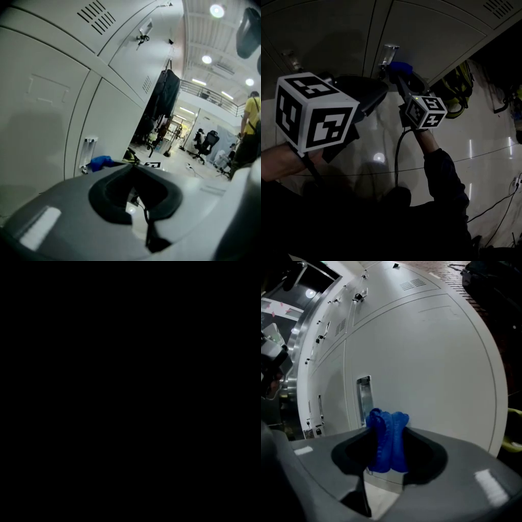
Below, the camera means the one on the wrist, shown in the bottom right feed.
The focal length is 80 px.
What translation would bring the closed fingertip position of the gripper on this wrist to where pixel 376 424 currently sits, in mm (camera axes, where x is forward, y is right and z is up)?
(-18, -7, 10)

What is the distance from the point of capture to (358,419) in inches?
6.44

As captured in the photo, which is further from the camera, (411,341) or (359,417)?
(359,417)

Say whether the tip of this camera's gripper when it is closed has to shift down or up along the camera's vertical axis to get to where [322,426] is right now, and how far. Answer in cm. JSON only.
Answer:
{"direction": "down", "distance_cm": 12.6}

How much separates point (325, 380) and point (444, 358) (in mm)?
365

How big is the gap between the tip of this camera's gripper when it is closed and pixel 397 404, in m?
0.041

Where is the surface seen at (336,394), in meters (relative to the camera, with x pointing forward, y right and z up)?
(0.202, -0.165, -0.009)

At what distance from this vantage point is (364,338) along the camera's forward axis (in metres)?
0.156

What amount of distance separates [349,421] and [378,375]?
144 millimetres

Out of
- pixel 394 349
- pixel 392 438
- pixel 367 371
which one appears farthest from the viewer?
pixel 367 371

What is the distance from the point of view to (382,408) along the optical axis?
0.451 feet

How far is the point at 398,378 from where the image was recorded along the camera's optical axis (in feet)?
0.408

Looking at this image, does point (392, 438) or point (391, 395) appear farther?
point (391, 395)

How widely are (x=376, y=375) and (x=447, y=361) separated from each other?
12.0 centimetres

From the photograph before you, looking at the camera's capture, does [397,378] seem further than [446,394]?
Yes

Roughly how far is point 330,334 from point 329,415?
1.225 ft

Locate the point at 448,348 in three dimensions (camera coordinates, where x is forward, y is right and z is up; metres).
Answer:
(0.091, 0.085, 0.064)

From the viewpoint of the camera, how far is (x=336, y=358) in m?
0.208

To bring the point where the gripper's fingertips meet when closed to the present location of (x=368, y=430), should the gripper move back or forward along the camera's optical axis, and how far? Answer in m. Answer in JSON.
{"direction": "back", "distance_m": 0.020}

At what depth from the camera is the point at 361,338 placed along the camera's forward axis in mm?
161

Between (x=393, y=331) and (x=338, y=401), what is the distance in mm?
226

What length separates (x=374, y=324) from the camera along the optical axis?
0.475 feet

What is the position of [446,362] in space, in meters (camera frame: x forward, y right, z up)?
(0.094, 0.079, 0.042)

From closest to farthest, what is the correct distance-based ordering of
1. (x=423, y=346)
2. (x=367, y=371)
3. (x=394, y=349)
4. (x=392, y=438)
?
(x=392, y=438)
(x=423, y=346)
(x=394, y=349)
(x=367, y=371)

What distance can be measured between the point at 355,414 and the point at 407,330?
20.8 centimetres

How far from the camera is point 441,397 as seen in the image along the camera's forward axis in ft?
0.324

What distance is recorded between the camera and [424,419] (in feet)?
0.357
